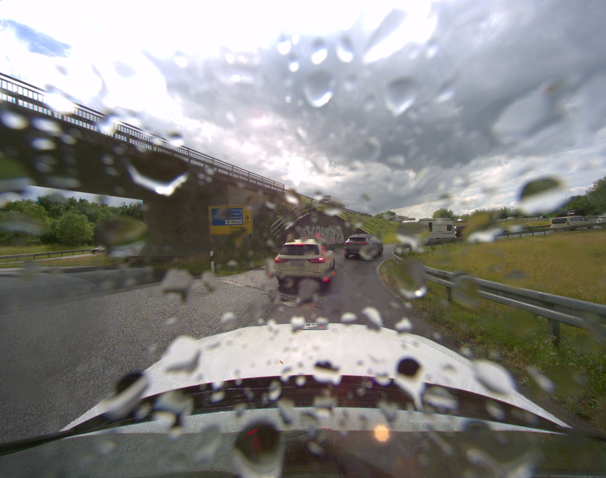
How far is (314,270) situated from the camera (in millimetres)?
6893

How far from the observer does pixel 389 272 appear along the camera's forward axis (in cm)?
813

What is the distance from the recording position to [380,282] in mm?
7333

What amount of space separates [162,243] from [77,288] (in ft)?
52.2

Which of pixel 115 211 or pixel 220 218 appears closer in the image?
pixel 220 218

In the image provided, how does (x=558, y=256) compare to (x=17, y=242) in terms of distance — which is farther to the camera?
(x=17, y=242)

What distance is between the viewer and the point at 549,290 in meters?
5.67

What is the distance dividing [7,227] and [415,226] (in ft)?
223

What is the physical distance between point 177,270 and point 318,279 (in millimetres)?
8783

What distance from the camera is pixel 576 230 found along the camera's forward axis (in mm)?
26599

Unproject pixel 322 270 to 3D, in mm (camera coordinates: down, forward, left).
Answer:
(994, 6862, -453)

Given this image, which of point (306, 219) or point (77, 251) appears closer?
point (306, 219)

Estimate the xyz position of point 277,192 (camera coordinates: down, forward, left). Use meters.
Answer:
(-4.97, 25.24, 3.32)

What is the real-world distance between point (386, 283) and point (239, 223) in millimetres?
9764

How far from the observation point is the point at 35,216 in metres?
41.7

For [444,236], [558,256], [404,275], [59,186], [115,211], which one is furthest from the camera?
[115,211]

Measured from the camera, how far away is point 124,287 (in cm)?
764

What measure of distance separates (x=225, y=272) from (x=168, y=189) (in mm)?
10411

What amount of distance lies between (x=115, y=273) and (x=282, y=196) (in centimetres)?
1692

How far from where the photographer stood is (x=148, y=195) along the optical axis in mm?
19312

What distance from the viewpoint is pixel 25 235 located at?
137 ft

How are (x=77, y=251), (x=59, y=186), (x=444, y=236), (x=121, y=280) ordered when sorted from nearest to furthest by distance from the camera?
(x=121, y=280), (x=59, y=186), (x=444, y=236), (x=77, y=251)

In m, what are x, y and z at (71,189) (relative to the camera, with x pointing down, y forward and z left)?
(-3.44, 16.32, 16.93)
